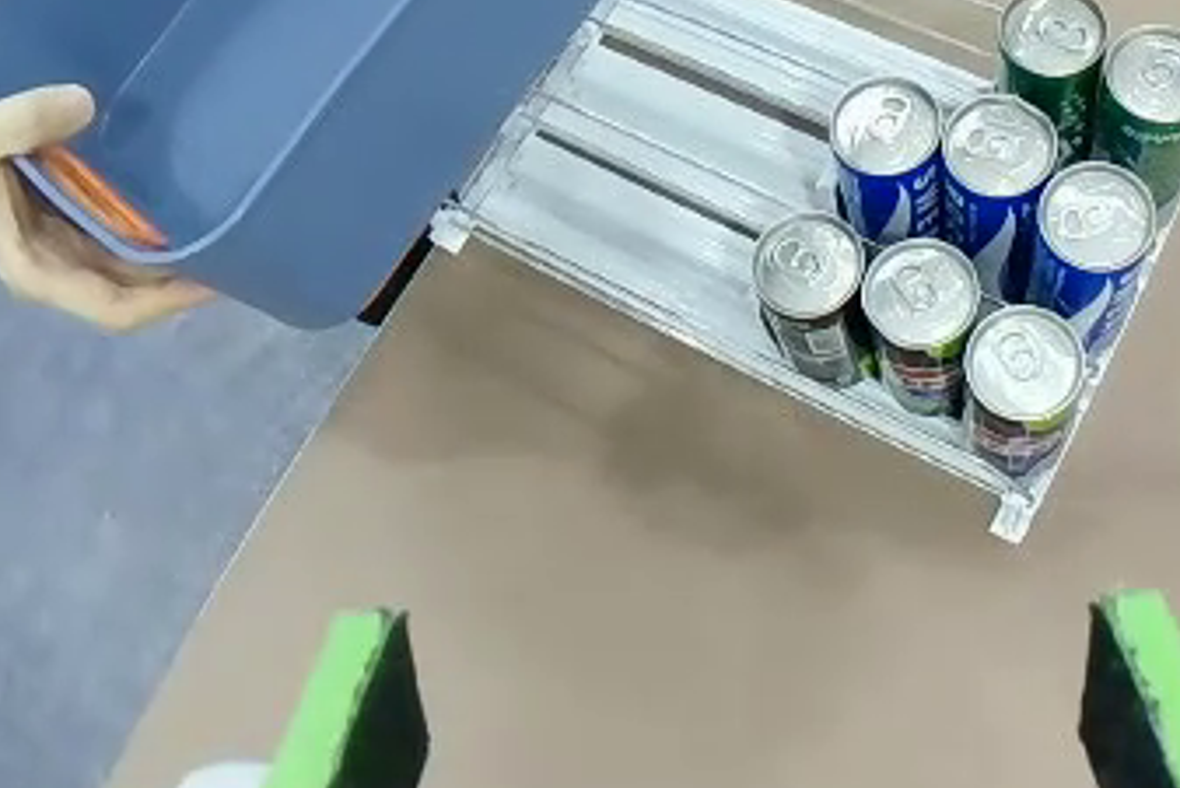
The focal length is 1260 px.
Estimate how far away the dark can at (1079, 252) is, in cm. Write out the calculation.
True size ≈ 4.8 cm
Edges: (1036, 238), (1139, 272)
Size in the image = √((1139 - 1036)² + (272 - 238)²) = 108 px
Distance = focal length × true size / size in the image = 1260 × 4.8 / 108 = 56.0 cm
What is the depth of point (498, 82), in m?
0.500
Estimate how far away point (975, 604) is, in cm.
61.0
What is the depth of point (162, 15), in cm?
56.0
